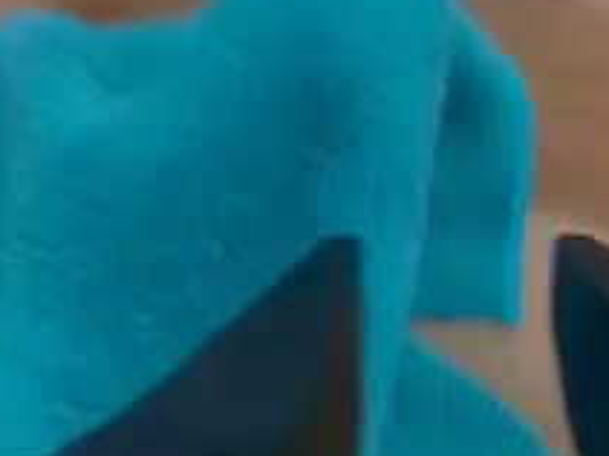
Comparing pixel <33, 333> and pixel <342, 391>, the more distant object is pixel <33, 333>.
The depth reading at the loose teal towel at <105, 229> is 17 cm.
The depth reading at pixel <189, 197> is 17 cm.
